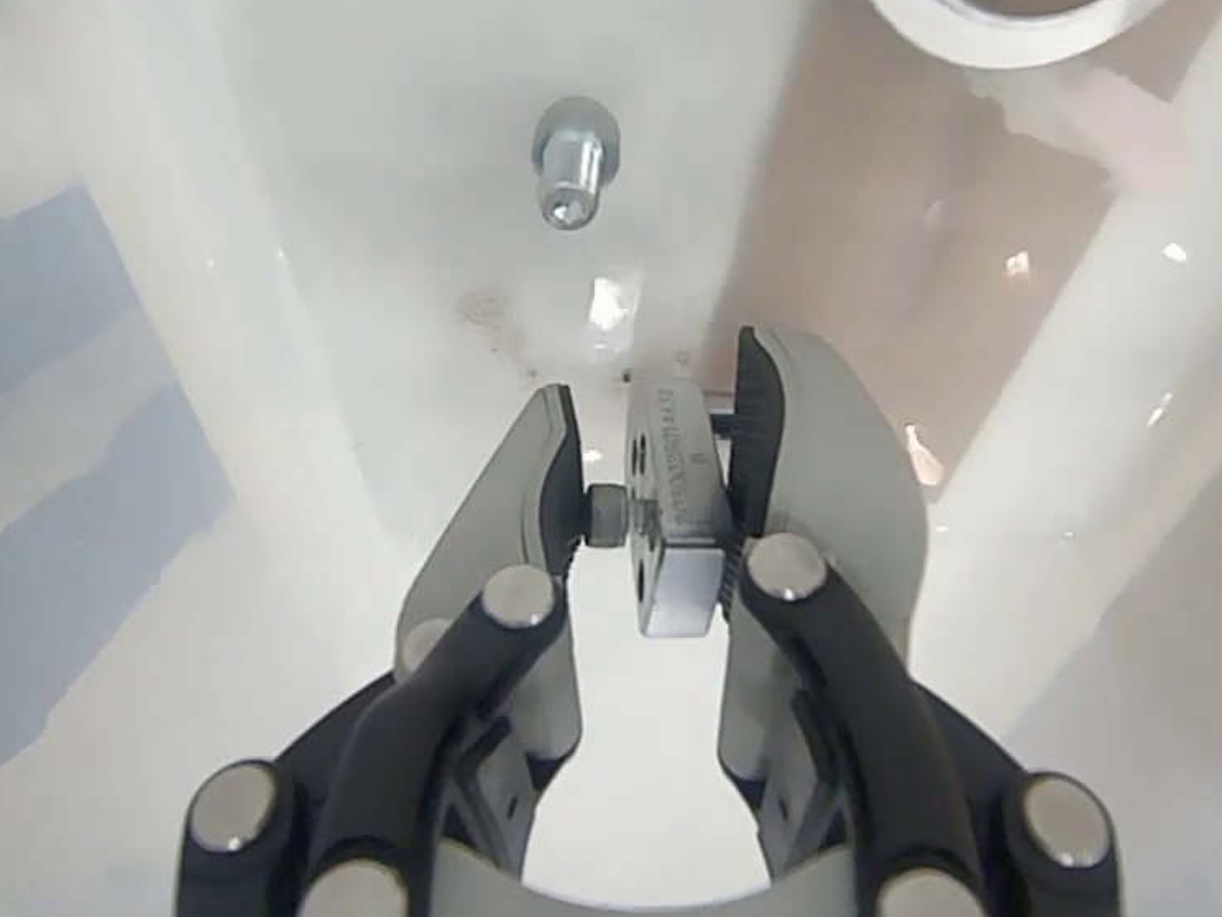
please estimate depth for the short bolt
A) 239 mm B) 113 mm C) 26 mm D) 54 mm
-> B
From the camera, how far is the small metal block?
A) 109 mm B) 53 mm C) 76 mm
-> A
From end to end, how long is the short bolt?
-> 19 mm
